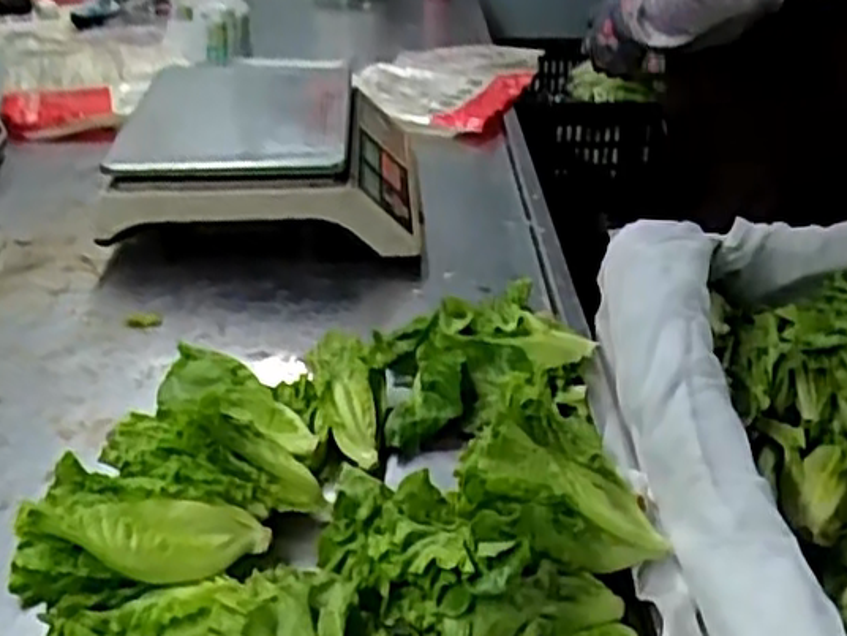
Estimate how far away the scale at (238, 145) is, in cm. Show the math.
Opposite edges: (100, 168), (418, 182)
Actual size ≈ 36.1 cm
Size in pixels = √((418 - 100)² + (182 - 168)²) = 318 px
Focal length ≈ 960 px
Depth = focal length · actual size / size in pixels = 960 · 36.1 / 318 = 109.0 cm
